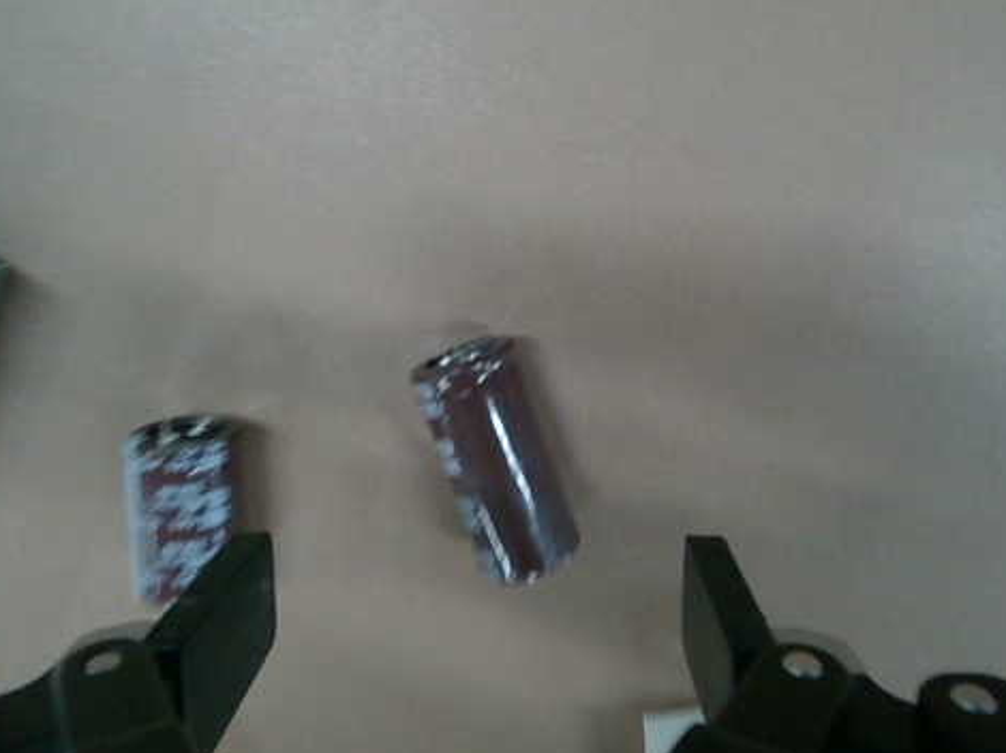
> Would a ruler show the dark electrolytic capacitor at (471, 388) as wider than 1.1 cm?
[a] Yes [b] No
a
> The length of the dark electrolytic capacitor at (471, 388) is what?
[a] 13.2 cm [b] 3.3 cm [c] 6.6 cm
c
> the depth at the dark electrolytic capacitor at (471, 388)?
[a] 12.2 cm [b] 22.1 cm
b
